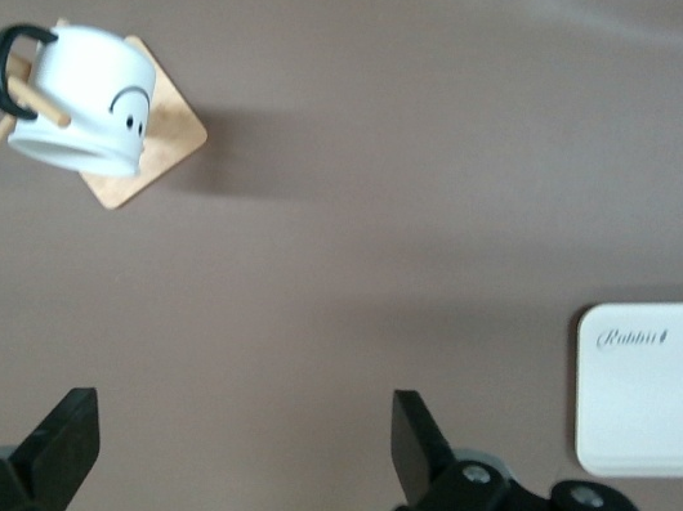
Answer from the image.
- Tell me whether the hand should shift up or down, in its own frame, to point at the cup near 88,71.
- To aim directly at the cup near 88,71, the end effector must shift, in its own frame, up.
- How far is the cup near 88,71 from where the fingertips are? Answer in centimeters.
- About 26.9 cm.
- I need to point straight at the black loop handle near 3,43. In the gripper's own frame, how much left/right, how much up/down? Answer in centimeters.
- It's 16.3 cm to the left and 16.5 cm up in the gripper's frame.
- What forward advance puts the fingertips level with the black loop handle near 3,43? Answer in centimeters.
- Something like 16.2 cm.
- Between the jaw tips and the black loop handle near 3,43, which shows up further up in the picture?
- In the picture, the black loop handle near 3,43 appears further up.
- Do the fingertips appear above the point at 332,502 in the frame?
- Yes.
